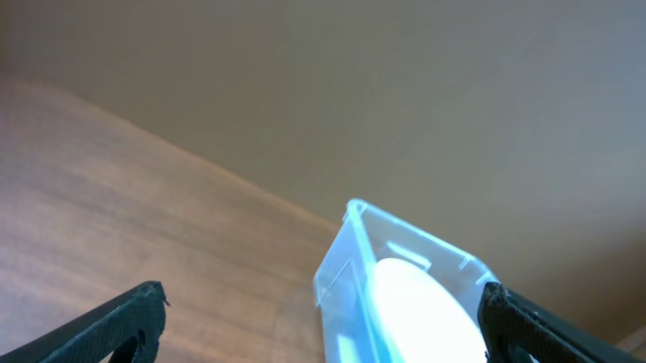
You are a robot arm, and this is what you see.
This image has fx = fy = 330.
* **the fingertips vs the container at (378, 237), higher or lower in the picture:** lower
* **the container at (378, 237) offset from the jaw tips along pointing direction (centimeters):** 33.9
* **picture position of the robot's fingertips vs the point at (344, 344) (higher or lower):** higher
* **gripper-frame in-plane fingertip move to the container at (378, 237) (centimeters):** 8.2 right / 22.1 down
